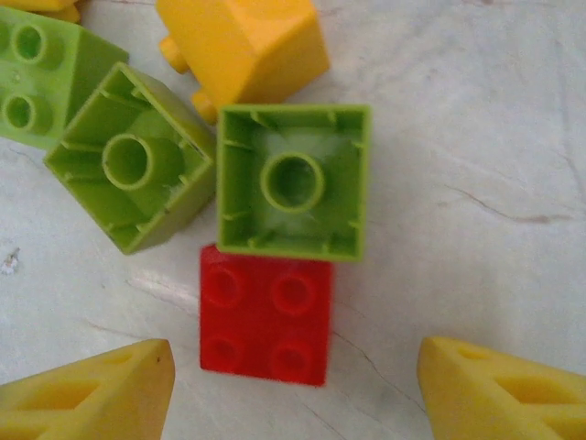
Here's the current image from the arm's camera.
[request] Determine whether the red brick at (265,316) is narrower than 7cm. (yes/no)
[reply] Yes
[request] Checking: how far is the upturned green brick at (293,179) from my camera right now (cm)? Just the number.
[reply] 8.3
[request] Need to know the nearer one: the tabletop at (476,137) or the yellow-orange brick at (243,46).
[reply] yellow-orange brick
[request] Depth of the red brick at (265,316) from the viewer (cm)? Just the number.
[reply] 8.2
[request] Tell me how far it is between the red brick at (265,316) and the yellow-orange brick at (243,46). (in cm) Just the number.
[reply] 5.7
